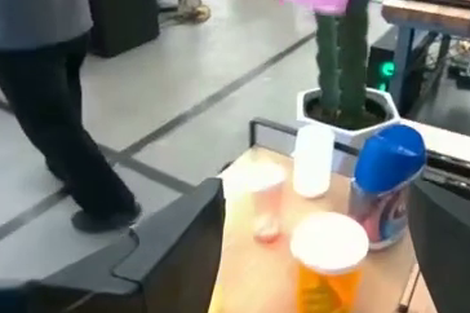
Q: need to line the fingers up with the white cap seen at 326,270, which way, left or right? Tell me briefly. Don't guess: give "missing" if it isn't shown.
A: To center on the white cap seen at 326,270, the arm must translate right.
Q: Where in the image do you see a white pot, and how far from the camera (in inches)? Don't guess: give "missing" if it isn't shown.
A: 350,135, 19.1 inches
